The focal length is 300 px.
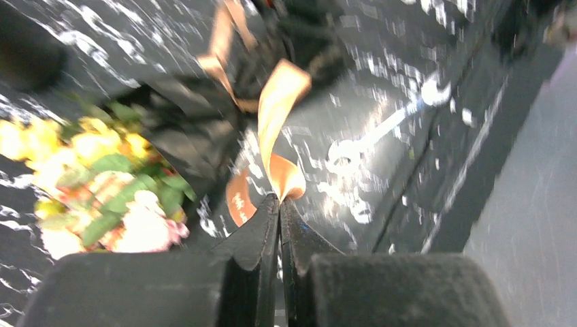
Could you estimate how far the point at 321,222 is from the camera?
1.422 ft

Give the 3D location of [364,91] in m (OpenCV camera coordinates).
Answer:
(0.124, -0.114, 0.449)

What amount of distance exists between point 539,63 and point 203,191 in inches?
21.58

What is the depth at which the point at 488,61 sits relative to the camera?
461mm

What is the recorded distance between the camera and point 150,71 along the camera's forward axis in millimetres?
437

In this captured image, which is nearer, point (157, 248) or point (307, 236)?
point (307, 236)

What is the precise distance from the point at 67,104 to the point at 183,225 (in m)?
0.259

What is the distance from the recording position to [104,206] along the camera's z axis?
0.337 m

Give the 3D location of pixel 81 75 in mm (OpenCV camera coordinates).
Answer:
(-300, -134, 432)

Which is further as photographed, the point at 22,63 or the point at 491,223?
the point at 491,223

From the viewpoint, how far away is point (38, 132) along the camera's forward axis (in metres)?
0.359

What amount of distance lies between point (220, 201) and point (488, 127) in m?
0.427

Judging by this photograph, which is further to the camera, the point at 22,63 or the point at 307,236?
the point at 22,63

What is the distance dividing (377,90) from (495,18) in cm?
23.1

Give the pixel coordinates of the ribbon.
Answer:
(275, 129)

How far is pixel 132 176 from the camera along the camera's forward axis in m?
0.347

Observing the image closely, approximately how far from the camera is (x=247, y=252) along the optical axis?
77 millimetres

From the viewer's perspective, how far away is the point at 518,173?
448 mm
